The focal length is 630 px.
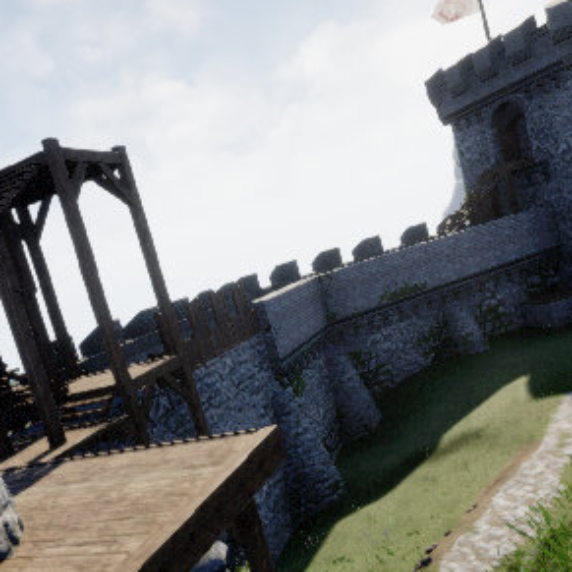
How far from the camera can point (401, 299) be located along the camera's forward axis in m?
36.1

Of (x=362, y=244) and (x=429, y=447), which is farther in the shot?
(x=362, y=244)

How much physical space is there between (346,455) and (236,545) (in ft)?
46.5

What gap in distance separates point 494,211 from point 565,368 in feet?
52.1

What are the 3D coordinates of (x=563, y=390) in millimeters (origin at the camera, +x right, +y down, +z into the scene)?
(10762, 4317, 26174)

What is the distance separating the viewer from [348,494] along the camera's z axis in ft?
85.0

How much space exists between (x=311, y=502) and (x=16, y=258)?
1596 centimetres

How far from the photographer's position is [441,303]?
37836 millimetres

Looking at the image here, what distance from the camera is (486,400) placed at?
29.1 metres

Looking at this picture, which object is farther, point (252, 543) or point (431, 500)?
point (431, 500)

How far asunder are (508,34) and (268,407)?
2749cm

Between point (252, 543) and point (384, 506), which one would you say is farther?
point (384, 506)

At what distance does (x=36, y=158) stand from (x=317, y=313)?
1976 centimetres

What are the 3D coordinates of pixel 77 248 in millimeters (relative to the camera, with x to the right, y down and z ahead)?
(-5018, -837, 14649)

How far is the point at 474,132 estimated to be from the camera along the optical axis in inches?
1779

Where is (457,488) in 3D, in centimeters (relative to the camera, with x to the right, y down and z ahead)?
(577, 710, 2195)

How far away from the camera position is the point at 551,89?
39516 mm

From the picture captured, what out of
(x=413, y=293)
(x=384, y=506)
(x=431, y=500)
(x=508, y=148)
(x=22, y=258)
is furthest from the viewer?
(x=508, y=148)

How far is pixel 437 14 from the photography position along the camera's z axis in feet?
141

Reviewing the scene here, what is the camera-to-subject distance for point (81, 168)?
15534 mm

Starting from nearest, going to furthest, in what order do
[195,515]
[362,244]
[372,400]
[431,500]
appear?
[195,515] < [431,500] < [372,400] < [362,244]

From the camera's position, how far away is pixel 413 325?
121 ft

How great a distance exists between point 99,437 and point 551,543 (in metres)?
9.70
